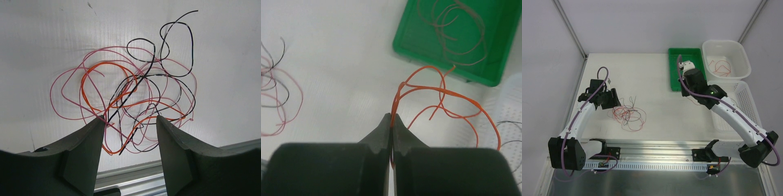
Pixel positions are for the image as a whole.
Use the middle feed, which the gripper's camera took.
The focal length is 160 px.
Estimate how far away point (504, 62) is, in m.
0.345
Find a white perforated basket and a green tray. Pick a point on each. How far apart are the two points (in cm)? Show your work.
White perforated basket: at (510, 107), depth ≈ 39.8 cm
Green tray: at (412, 37), depth ≈ 39.6 cm
Offset across the image ≈ 30.4 cm
Depth offset = 39.8 − 39.6 = 0.2 cm
Total distance = √(offset across the image² + depth offset²) = √(30.4² + 0.2²) = 30.4 cm
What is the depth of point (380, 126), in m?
0.107
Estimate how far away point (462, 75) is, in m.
0.343
